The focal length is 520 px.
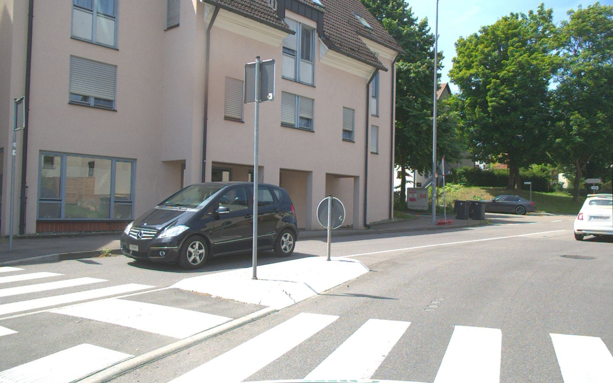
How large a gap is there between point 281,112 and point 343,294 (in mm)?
12233

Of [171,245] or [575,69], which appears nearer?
[171,245]

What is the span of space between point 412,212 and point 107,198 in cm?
2247

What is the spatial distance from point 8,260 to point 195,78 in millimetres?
8322

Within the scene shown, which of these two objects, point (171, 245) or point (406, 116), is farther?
point (406, 116)

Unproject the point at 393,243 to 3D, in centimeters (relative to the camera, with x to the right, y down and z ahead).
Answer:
(238, 152, 1504)

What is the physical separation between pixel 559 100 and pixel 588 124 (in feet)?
10.6

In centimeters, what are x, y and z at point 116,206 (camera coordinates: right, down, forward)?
(-614, 54, 1624)

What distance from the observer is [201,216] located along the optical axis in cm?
961

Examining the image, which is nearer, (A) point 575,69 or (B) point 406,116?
(B) point 406,116

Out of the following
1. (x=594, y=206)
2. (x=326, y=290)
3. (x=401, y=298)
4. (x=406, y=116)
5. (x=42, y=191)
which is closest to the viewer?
(x=401, y=298)

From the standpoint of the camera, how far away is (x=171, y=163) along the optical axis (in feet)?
57.6

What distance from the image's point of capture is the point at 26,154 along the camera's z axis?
1416cm

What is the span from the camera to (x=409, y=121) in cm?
2906

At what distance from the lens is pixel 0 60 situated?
47.5 ft

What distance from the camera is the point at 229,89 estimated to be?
17.3 meters

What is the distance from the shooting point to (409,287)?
27.2 ft

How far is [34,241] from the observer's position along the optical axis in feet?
42.9

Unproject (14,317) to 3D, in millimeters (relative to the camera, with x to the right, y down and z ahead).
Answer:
(-3224, 1336, 5597)

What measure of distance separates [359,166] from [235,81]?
7.31 meters

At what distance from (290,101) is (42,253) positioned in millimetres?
11170

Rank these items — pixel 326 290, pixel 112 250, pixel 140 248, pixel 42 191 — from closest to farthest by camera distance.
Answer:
1. pixel 326 290
2. pixel 140 248
3. pixel 112 250
4. pixel 42 191

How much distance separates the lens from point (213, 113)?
16706 mm
